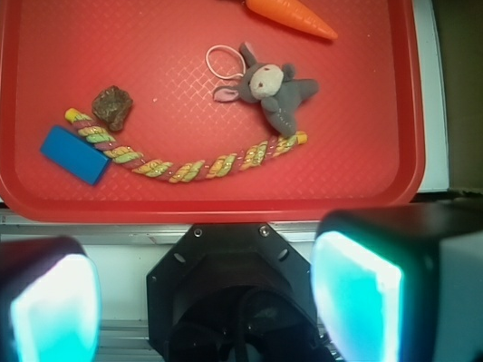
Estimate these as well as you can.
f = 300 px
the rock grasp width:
3 centimetres
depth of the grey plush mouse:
25 centimetres
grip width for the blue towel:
Blue towel not visible
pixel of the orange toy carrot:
(281, 5)
